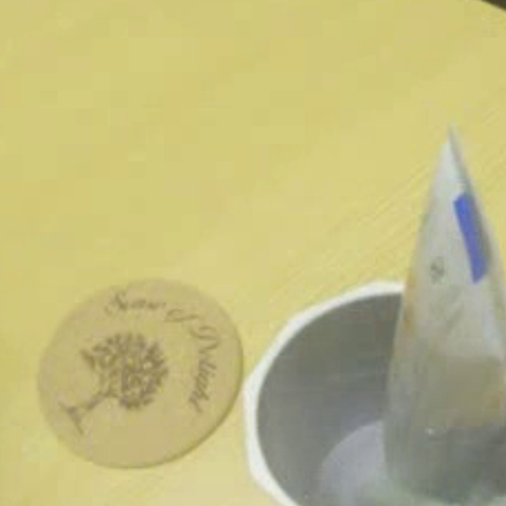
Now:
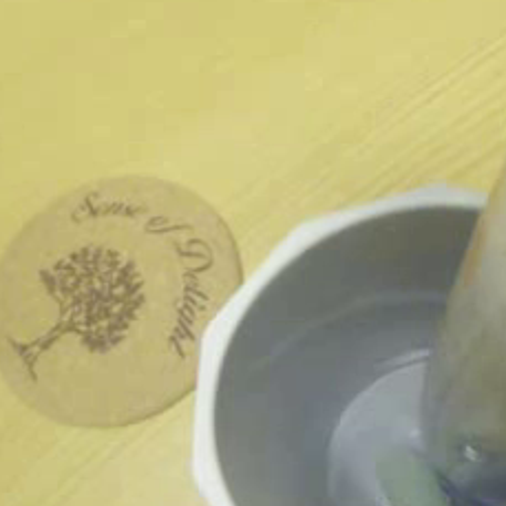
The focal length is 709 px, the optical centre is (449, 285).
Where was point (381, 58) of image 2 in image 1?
[339, 181]
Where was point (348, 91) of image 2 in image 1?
[315, 209]
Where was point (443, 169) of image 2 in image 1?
[391, 266]
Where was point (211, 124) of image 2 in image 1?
[209, 237]
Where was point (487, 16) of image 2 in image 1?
[421, 143]
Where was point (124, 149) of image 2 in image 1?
[141, 256]
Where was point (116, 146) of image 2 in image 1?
[134, 254]
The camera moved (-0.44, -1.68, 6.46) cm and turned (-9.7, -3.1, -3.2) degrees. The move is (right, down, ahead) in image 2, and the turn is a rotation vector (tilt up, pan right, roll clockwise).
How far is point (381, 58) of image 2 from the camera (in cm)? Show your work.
Match in image 1: (339, 181)
Lens distortion: too large to triangulate
Estimated depth ≈ 24.2 cm
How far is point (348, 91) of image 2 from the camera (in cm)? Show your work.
Match in image 1: (315, 209)
Lens distortion: too large to triangulate
Estimated depth ≈ 23.4 cm
